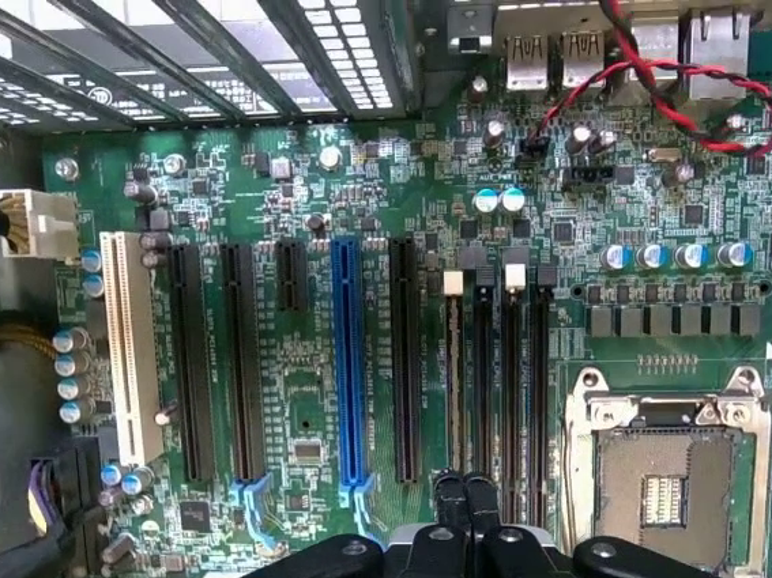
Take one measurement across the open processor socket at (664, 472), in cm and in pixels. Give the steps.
Real span ≈ 7.7 cm
Endpoints: (563, 467), (769, 478)
Span in the image = sqrt((769 - 563)^2 + (478 - 467)^2) = 206 px
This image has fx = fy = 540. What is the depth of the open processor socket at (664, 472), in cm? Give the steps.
Distance from the camera = focal length * real span / span in the image = 540 * 7.7 / 206 = 20.2 cm
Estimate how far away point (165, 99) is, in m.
0.169
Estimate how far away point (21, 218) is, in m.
0.174
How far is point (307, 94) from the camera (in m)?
0.169
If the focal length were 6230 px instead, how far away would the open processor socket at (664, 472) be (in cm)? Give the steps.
Distance from the camera = focal length * real span / span in the image = 6230 * 7.7 / 206 = 232.9 cm
